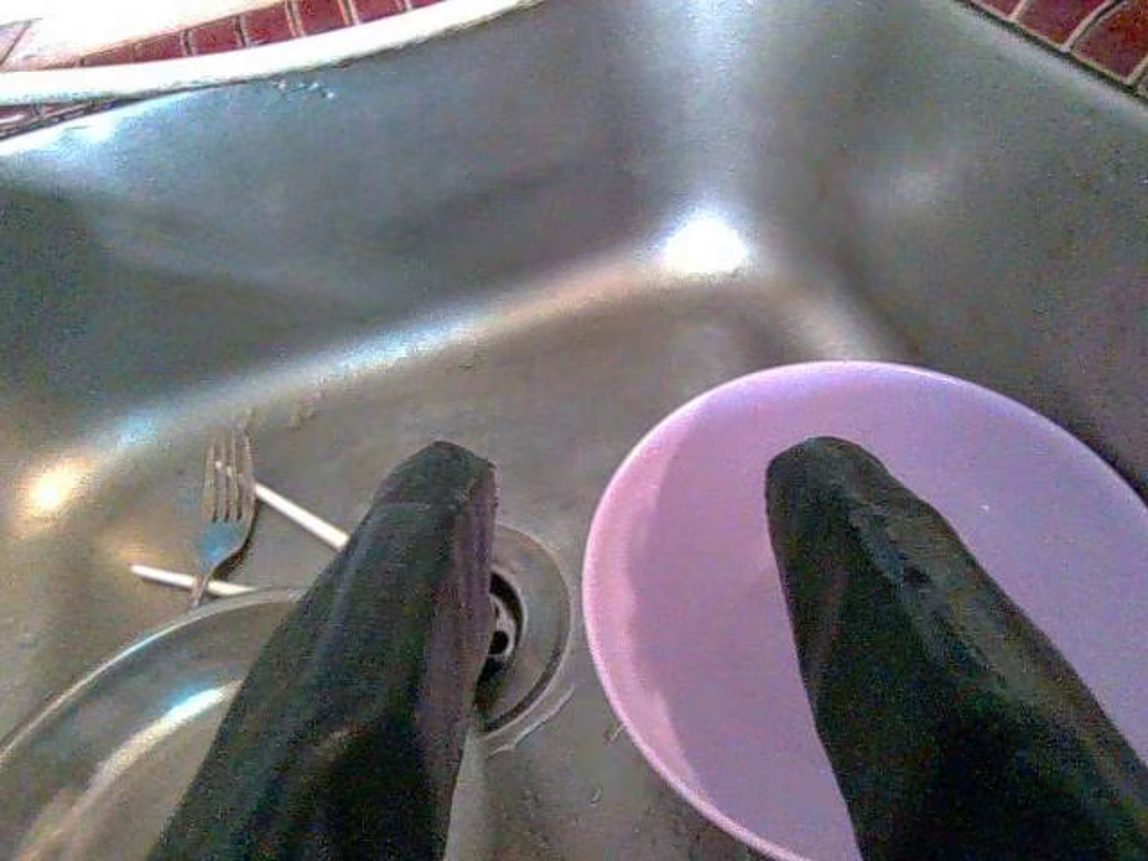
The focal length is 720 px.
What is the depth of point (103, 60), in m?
0.246
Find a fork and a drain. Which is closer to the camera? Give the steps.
Fork: at (228, 476), depth ≈ 31.8 cm
Drain: at (528, 591), depth ≈ 27.2 cm
Comparison: 27.2 < 31.8
Closer: drain
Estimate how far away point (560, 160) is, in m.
0.289
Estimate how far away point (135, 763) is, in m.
0.242
